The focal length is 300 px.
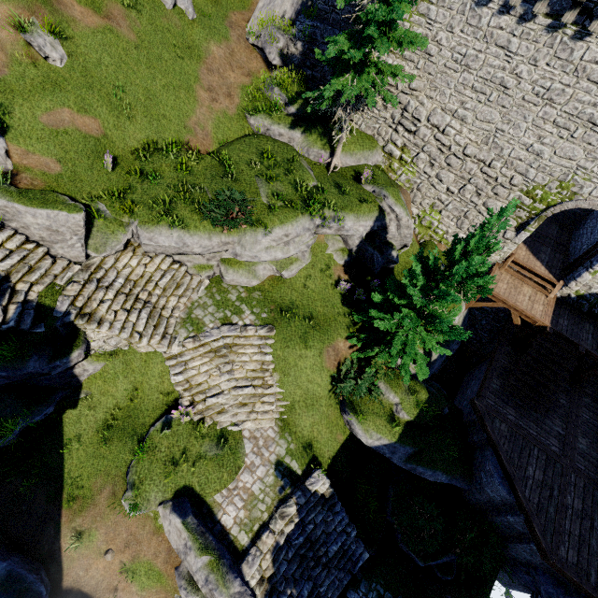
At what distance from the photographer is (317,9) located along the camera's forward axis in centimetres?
1474

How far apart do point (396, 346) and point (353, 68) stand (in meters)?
10.7

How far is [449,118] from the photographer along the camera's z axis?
13.7 m

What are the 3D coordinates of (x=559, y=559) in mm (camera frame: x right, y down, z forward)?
(8744, 8744, 10047)

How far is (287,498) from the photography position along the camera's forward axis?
1089cm

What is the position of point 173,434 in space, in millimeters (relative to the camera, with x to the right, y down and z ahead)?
(-4554, 4927, 10836)

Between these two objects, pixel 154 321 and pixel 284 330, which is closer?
pixel 154 321

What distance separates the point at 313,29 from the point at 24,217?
1528cm

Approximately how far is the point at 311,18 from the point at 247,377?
57.0ft

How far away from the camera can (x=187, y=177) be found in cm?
1294

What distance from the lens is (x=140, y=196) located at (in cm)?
1177

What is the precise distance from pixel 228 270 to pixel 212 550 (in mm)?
9759

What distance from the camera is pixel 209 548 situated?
9008 mm

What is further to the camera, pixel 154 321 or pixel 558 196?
pixel 558 196

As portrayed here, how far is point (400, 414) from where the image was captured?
12711 mm

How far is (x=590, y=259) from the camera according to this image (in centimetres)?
1402

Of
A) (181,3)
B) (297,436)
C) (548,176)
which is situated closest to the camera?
(297,436)

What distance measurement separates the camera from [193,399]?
11.5 meters

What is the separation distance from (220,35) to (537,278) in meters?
20.5

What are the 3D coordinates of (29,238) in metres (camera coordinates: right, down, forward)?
(-9.15, -2.05, 10.15)

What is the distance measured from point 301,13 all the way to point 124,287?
16.1m

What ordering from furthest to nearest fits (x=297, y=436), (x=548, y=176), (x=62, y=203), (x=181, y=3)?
(x=181, y=3)
(x=548, y=176)
(x=297, y=436)
(x=62, y=203)
